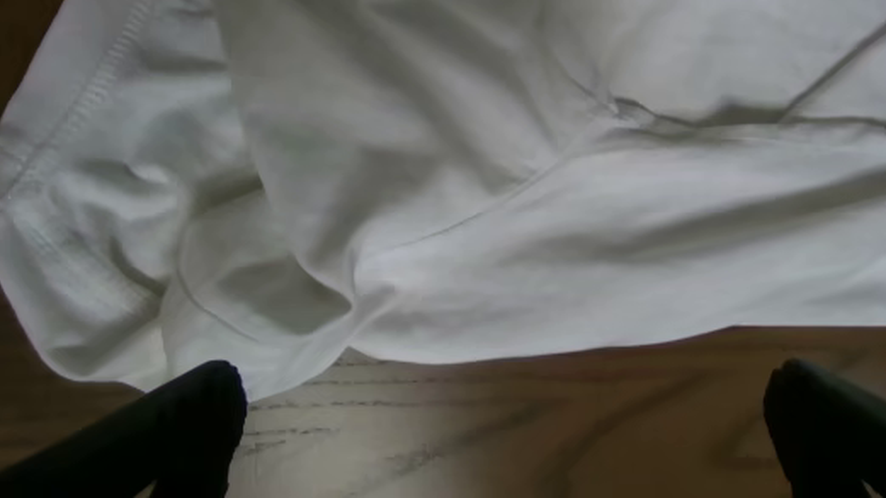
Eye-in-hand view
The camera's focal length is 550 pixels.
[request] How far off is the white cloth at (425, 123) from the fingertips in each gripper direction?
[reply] Left by 0.030 m, then up by 0.005 m, then forward by 0.124 m.
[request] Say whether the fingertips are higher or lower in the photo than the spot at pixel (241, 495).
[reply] Higher.
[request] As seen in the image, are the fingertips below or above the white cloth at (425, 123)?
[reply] Below.
